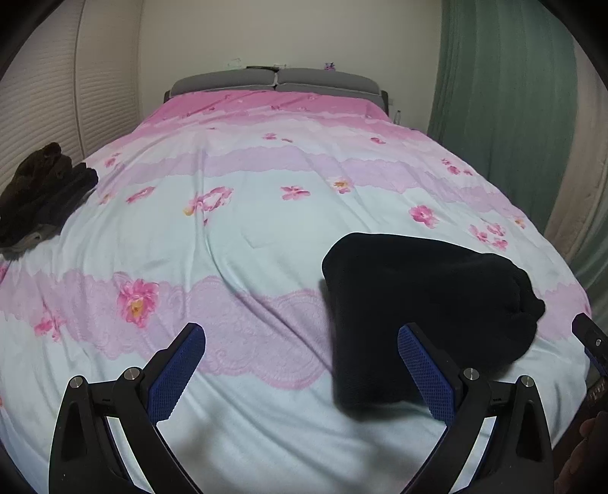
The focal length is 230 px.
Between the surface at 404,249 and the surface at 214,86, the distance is 195.6 cm.
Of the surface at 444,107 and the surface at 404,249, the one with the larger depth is the surface at 444,107.
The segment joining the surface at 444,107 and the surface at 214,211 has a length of 227.6 cm.
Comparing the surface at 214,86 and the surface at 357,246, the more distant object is the surface at 214,86.
